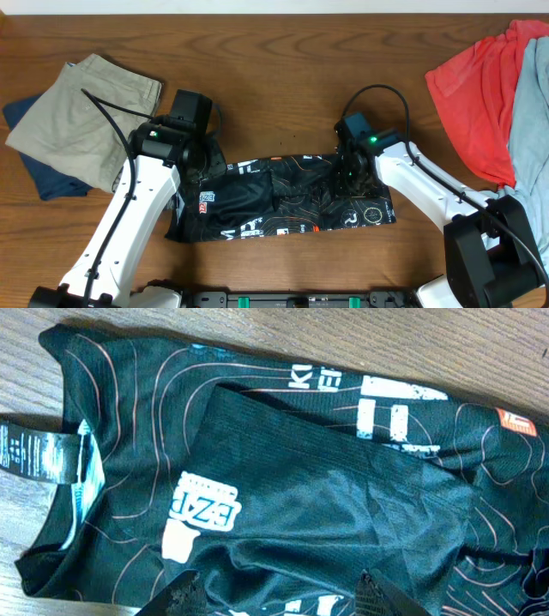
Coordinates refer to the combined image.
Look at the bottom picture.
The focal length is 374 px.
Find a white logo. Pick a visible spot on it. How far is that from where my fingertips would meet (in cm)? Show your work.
Where the fingertips would meet: pixel (277, 589), depth ≈ 9.5 cm
White logo: pixel (200, 514), depth ≈ 20.0 cm
Ahead = object depth - fingertip depth = 20.0 - 9.5 = 10.5 cm
Right of the fingertips ≈ -4.3 cm
Down from the fingertips ≈ -0.3 cm
Total distance = √(ahead² + right² + down²) = √(10.5² + (-4.3)² + (-0.3)²) = 11.4 cm
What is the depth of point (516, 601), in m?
0.28
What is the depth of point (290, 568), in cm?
22.6
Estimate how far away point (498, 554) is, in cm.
25.9
